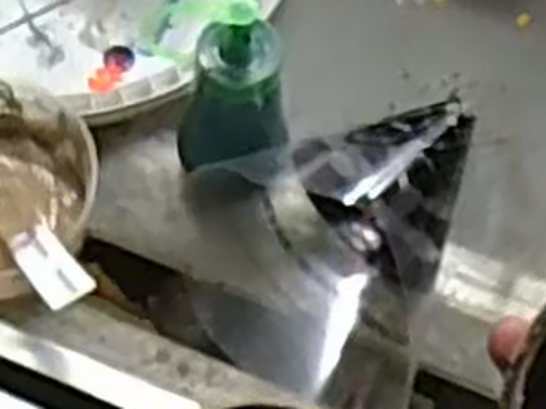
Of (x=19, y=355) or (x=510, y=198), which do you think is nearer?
(x=19, y=355)

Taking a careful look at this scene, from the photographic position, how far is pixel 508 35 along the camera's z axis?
768mm

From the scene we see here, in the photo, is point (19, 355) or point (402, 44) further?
point (402, 44)

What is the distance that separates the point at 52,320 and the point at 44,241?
2.28 inches

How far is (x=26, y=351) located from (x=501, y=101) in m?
0.314

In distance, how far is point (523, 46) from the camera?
2.508 feet

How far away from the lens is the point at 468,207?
0.731m

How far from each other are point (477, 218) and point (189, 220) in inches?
6.53

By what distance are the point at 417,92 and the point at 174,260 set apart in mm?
184

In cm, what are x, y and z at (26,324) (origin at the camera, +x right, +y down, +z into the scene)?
(-13.0, 6.3, 66.9)

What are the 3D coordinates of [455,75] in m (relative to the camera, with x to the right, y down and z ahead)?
(0.111, -0.078, 0.762)

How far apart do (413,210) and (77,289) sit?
18.4cm

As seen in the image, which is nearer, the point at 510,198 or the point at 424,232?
the point at 424,232

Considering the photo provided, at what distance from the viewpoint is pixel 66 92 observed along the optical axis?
0.718m

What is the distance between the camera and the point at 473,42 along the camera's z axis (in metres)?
0.766

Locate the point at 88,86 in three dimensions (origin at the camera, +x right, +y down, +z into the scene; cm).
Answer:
(-10.7, -6.8, 72.2)

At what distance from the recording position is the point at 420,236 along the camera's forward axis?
655 mm

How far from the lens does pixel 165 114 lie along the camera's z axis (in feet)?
2.432

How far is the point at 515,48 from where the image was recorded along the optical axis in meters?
0.762

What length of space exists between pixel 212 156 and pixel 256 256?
0.214 feet

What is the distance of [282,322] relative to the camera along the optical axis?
69.6 cm
